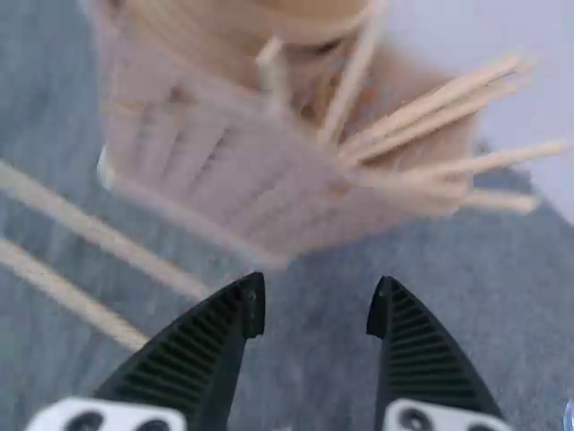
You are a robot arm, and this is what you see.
Question: How much distance separates the camera from the point at (122, 382) (centimetres)?
Answer: 8.3

Question: I'm wondering how far the point at (547, 371) is from the point at (308, 281). (Unit: centimetres)
Answer: 24.0

Question: Say which is more distant from the camera: the point at (503, 357) or the point at (308, 261).
Answer: point at (503, 357)

